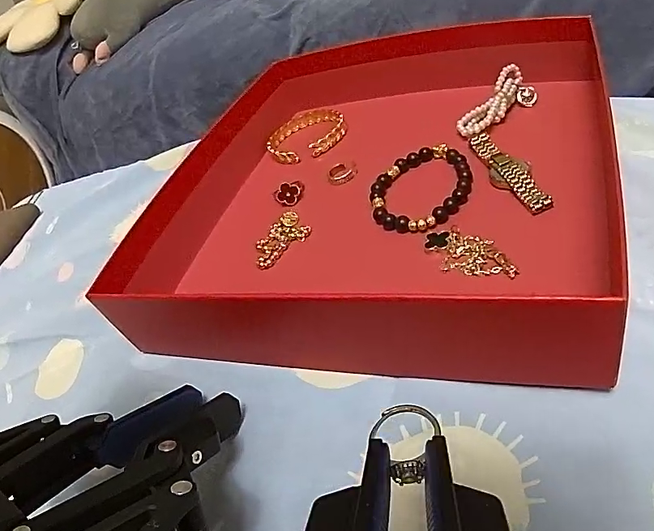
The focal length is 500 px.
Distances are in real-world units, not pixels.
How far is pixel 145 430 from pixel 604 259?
0.203m

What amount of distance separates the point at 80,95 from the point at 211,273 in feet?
3.309

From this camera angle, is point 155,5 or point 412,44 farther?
point 155,5

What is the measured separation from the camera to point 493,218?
23.2 centimetres

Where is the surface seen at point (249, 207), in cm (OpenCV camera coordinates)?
(-5.1, -3.8, 32.3)

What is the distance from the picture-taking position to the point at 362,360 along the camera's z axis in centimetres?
19.0

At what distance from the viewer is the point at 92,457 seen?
0.168 m

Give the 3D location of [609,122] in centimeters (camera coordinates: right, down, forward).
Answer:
(11.1, -6.1, 17.3)

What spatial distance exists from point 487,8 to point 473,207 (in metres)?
0.529

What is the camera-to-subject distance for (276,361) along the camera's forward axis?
214mm

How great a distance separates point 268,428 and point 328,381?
3.2cm

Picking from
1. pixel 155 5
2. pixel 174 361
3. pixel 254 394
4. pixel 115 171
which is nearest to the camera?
pixel 254 394

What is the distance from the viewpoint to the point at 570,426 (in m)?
0.151

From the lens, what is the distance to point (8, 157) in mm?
1040

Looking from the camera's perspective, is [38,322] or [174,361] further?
[38,322]

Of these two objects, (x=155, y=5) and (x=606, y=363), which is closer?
(x=606, y=363)

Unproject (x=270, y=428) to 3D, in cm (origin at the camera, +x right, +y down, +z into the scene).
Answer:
(-2.5, 6.6, 19.9)

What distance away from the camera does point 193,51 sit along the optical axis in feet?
2.829

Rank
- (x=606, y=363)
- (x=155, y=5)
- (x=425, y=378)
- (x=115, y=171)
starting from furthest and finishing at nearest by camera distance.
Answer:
(x=155, y=5)
(x=115, y=171)
(x=425, y=378)
(x=606, y=363)

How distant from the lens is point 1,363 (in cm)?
32.6

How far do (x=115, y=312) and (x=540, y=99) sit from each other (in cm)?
28.0

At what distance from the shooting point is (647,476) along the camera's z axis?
127 mm

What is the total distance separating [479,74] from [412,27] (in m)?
0.423
